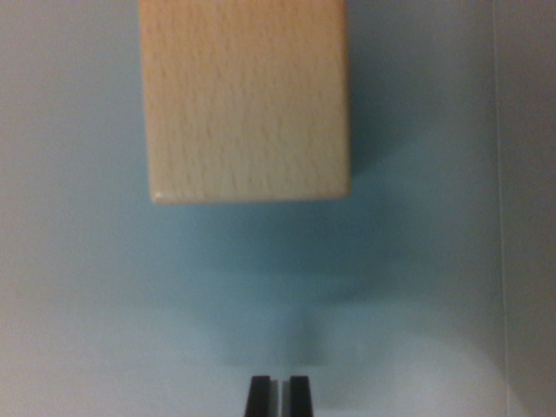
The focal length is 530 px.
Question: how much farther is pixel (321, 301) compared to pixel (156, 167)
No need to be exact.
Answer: 5 centimeters

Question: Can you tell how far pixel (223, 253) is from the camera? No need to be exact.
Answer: 16 centimeters

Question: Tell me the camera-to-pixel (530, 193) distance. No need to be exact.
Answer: 16 centimeters

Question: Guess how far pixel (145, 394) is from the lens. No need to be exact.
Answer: 16 centimeters

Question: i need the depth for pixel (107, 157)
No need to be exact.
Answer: 16 centimeters

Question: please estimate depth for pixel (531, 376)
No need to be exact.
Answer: 16 centimeters

